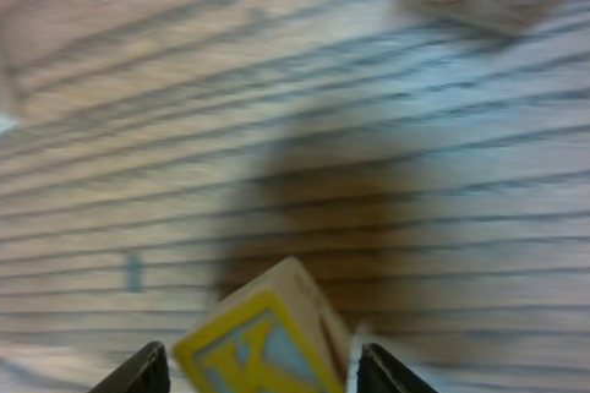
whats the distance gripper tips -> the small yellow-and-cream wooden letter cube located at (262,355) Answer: 0.009 meters
